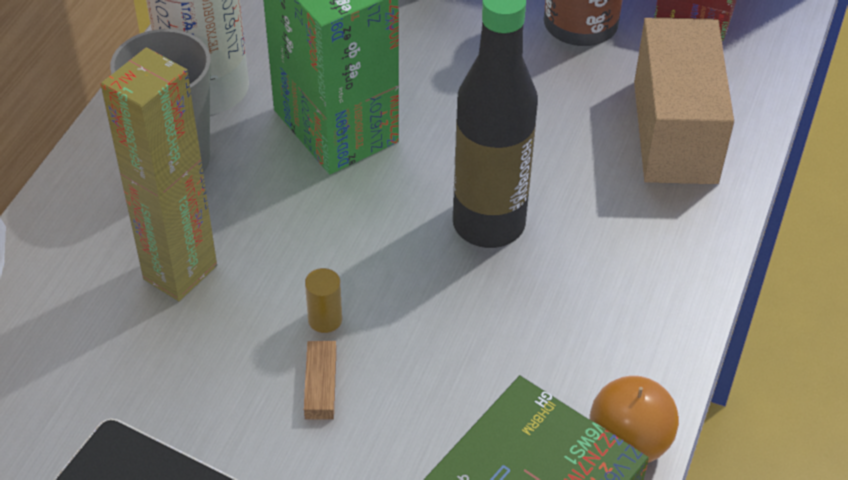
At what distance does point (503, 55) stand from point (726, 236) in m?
0.271

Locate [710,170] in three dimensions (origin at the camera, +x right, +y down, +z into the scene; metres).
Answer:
(0.236, -0.057, 1.188)

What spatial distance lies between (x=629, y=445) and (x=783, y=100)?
1.457 feet

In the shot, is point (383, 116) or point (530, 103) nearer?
point (530, 103)

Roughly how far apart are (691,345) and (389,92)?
31.7cm

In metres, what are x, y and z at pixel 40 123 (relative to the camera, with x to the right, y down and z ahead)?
(-0.440, -0.134, 1.657)

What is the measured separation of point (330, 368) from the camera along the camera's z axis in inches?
41.74

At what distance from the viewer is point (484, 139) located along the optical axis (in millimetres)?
1061

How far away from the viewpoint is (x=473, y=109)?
1.049 m

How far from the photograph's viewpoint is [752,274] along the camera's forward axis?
175.1 cm

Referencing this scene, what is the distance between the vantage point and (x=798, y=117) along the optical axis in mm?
1254

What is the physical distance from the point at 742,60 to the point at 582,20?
0.492ft

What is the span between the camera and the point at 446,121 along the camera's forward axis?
49.03 inches

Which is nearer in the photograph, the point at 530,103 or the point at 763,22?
the point at 530,103

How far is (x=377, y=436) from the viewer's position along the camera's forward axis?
3.405 feet

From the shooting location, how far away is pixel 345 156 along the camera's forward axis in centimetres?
119.8

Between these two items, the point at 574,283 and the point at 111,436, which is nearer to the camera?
the point at 111,436
